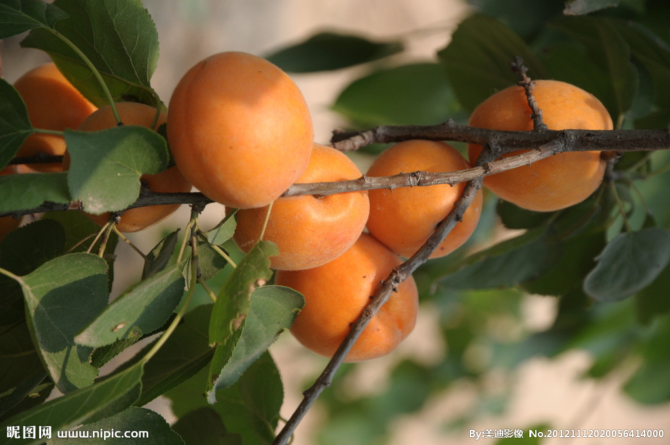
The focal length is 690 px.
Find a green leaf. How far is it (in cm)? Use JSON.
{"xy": [65, 313], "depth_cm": 21.9}
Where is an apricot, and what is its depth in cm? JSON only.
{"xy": [239, 129], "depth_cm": 20.7}
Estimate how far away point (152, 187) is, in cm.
23.4
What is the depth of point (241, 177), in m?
0.209
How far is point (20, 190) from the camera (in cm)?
19.9
